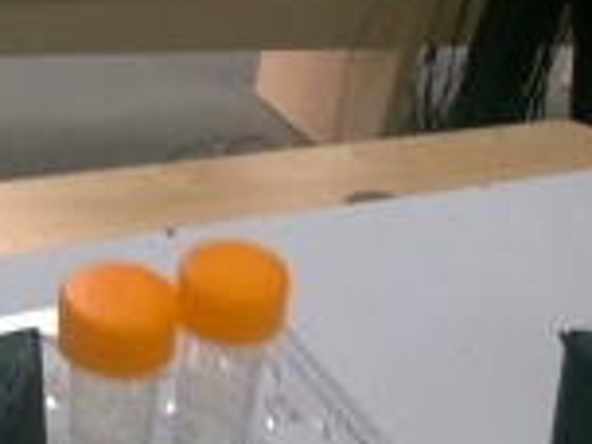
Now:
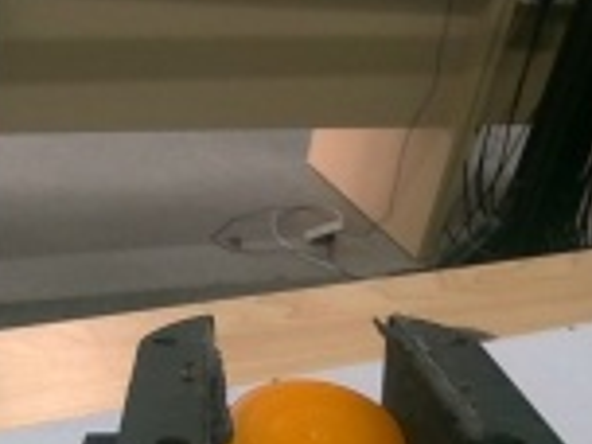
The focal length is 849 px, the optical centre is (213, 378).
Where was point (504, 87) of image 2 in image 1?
[449, 4]
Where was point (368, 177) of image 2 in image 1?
[315, 102]
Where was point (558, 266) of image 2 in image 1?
[478, 138]
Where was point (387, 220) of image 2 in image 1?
hidden
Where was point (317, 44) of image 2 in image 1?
out of view
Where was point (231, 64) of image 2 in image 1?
out of view
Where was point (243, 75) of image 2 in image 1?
out of view
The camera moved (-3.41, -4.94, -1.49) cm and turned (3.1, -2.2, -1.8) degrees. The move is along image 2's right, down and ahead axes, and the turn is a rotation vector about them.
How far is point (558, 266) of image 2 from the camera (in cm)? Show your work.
Match in image 1: (478, 138)
Lens distortion: small
With the camera's turn undone = (478, 138) rotated by (-3.1, 2.2, 1.8) degrees = (517, 193)
Shift in y = 193 − 266 = -73 px
Pixels from centre = 193 − 378 = -185 px
Depth = (focal length × move down − pixels from centre × move ahead) ÷ shift = (849 × (-4.94) − (-185) × (-1.49)) ÷ (-73) = (-4194.06 − 275.65) ÷ (-73) = -4469.71 ÷ (-73) = 61.2 cm
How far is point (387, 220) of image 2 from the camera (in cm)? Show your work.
Match in image 1: hidden, so can't triangulate
Estimated depth ≈ 208.5 cm
